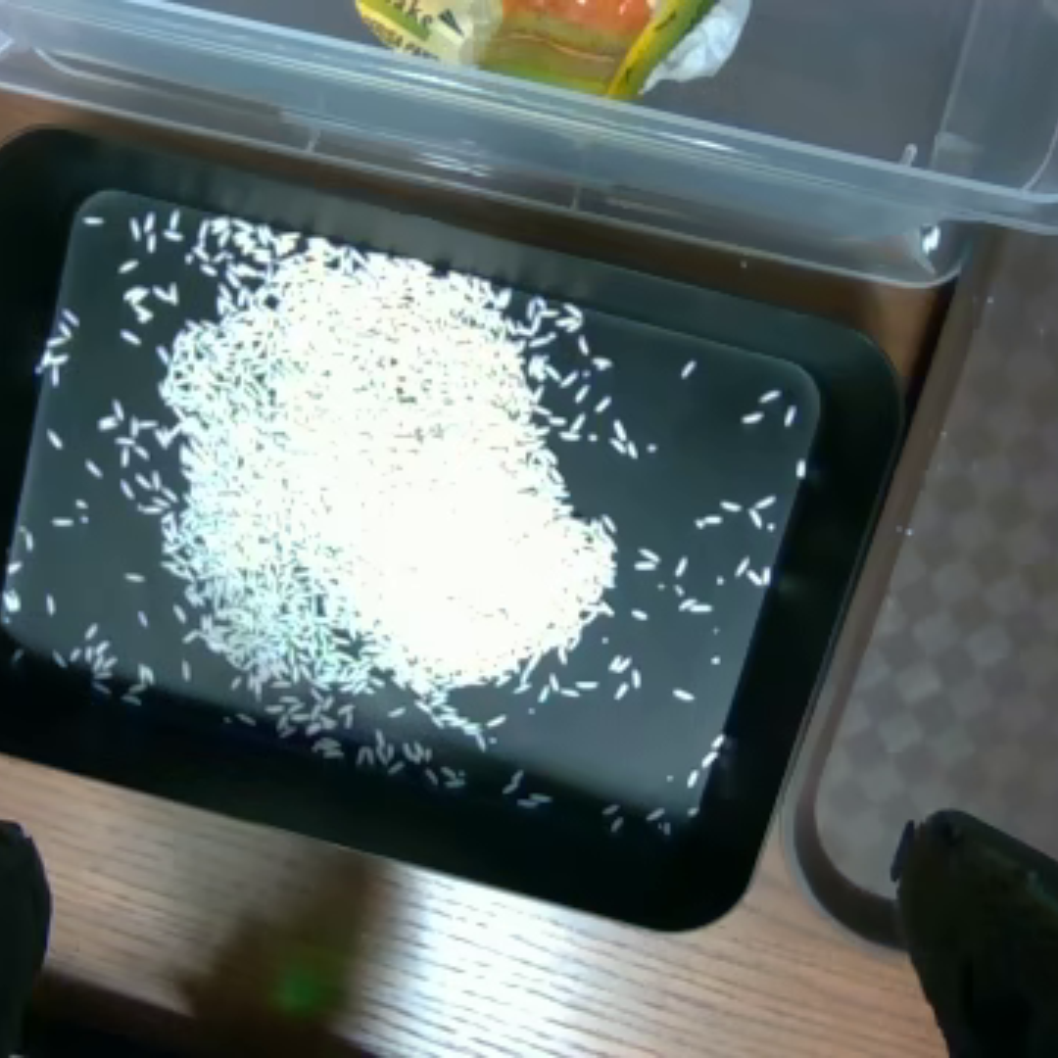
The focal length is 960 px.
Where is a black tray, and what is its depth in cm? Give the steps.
Position in the image: (653, 877)
Endpoints: (297, 829), (458, 230)
Apparent span = sqrt((458 - 297)**2 + (829 - 230)**2) = 620 px
True span ~ 19.8 cm
Depth = focal length * true span / apparent span = 960 * 19.8 / 620 = 30.7 cm
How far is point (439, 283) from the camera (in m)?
0.301
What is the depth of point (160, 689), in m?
0.327
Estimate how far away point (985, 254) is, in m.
0.291
